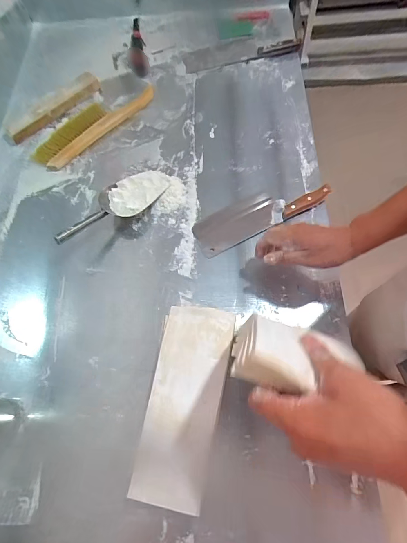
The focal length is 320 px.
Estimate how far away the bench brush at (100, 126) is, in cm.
79.3
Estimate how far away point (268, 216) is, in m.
0.667
